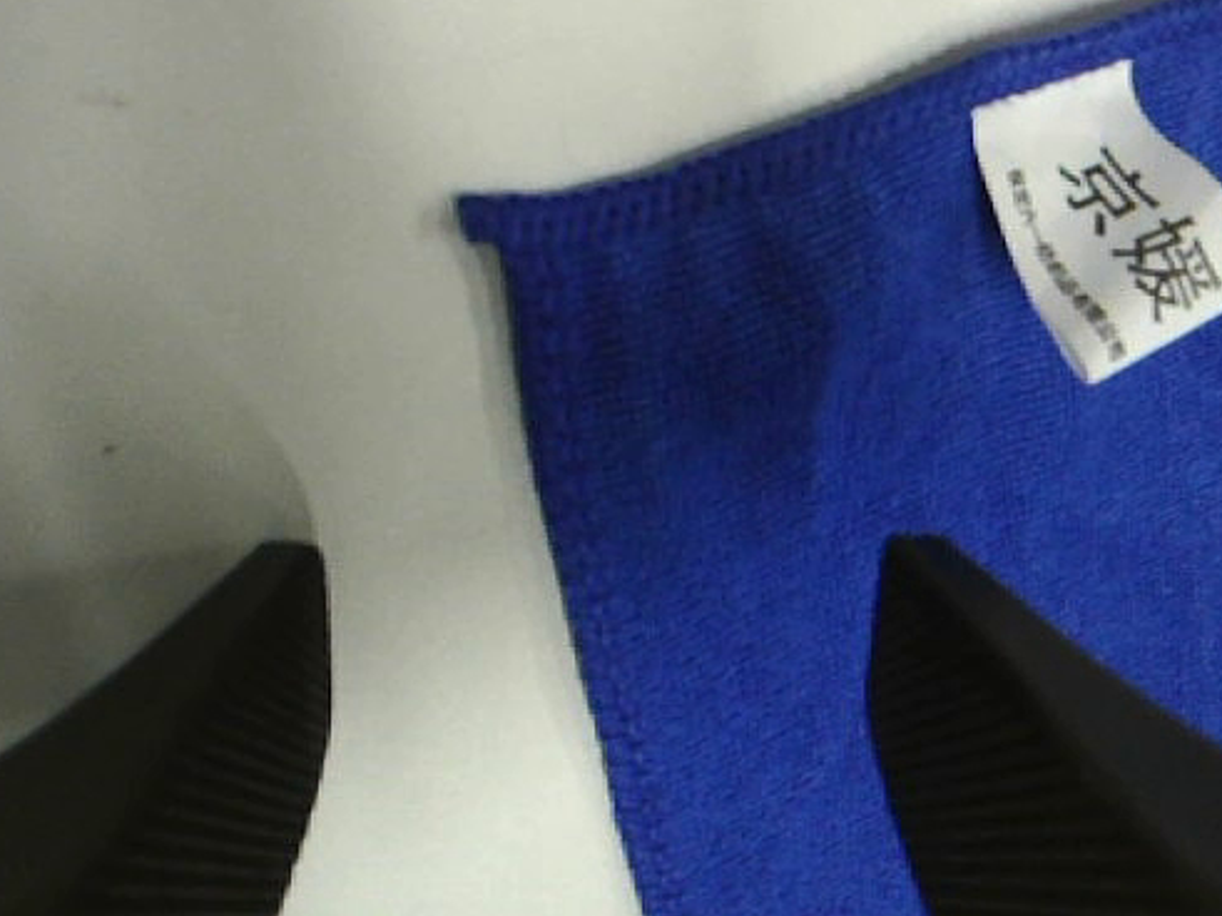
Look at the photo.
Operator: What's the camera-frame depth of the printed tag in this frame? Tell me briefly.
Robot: 0.144 metres, roughly.
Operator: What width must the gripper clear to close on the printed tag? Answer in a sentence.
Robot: That'd be about 0.024 metres.
